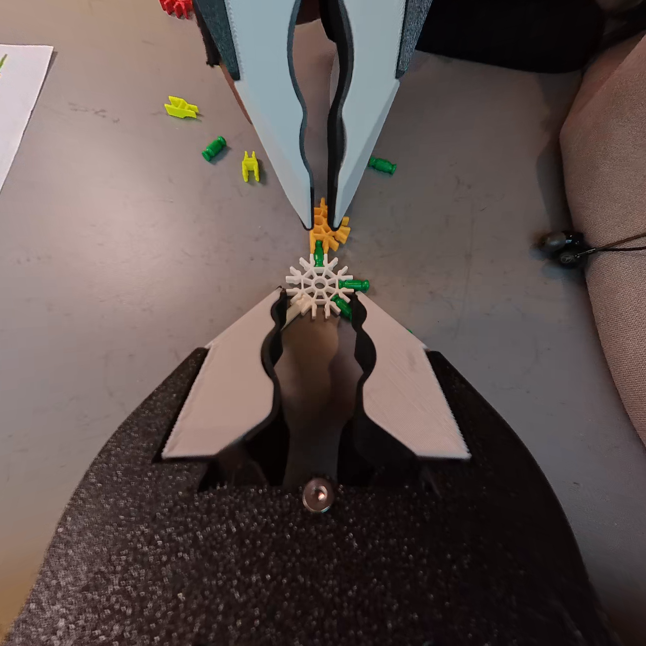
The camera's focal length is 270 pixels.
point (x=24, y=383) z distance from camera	0.134 m
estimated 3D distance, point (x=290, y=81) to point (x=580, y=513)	0.232 m
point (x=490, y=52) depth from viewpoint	0.206 m
